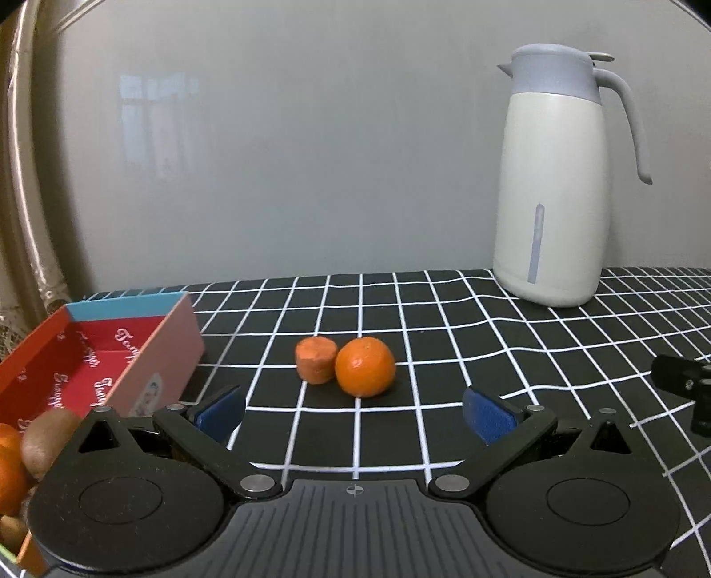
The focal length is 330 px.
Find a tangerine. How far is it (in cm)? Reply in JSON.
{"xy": [364, 362], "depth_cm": 20.3}
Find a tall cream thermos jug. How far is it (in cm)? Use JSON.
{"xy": [554, 187], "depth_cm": 24.7}
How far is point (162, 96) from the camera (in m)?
0.33
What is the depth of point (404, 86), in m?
0.33
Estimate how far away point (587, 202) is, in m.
0.24
